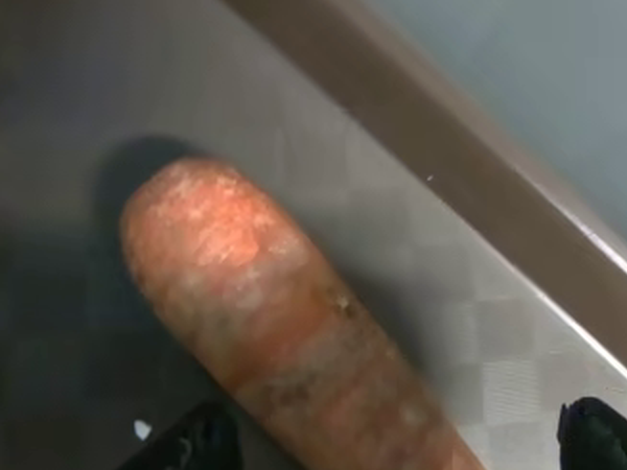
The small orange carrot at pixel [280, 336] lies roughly 2.2cm from the fingertips.
